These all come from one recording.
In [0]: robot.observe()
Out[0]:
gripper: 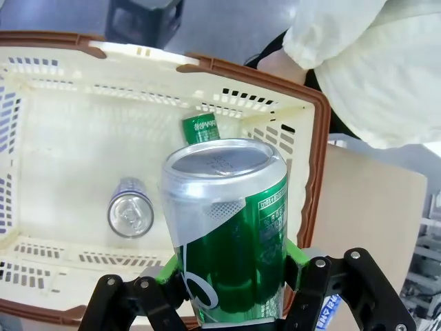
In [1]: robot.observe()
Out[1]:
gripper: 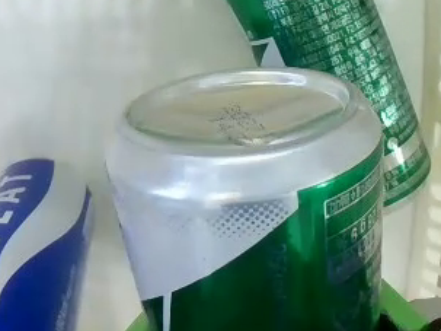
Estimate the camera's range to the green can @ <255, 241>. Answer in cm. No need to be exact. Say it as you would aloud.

Nine centimetres

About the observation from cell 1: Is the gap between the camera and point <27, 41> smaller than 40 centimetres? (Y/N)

Y

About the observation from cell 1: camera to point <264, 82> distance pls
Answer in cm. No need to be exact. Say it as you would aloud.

Twelve centimetres

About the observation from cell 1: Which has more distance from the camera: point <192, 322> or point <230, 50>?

Point <230, 50>

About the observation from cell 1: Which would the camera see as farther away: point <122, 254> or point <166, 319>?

Point <122, 254>

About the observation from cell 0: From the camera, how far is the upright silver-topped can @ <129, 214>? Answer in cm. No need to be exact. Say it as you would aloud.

Twenty-five centimetres

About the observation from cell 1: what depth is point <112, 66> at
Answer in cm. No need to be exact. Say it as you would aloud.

Twenty-three centimetres

